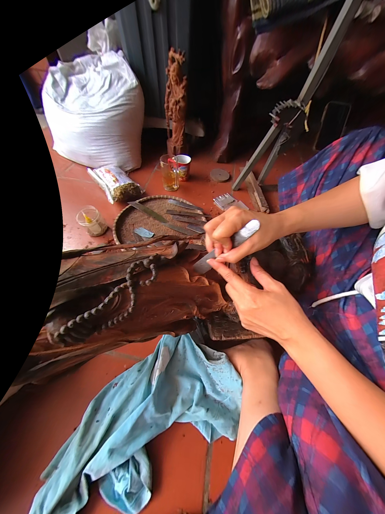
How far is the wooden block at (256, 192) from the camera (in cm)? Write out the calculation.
Opposite edges: (250, 172), (267, 213)
Actual size ≈ 20.4 cm
Size in the image = √((267 − 250)² + (213 − 172)²) = 44 px
Focal length ≈ 160 px
Distance = focal length × actual size ÷ size in the image = 160 × 20.4 ÷ 44 = 74.2 cm
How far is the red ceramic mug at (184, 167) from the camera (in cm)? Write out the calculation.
Opposite edges: (181, 154), (185, 181)
Actual size ≈ 13.3 cm
Size in the image = √((185 − 181)² + (181 − 154)²) = 27 px
Distance = focal length × actual size ÷ size in the image = 160 × 13.3 ÷ 27 = 78.8 cm
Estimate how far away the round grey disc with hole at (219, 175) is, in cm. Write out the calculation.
Opposite edges: (209, 175), (230, 175)
Actual size ≈ 10.6 cm
Size in the image = 230 − 209 = 21 px
Distance = focal length × actual size ÷ size in the image = 160 × 10.6 ÷ 21 = 80.8 cm
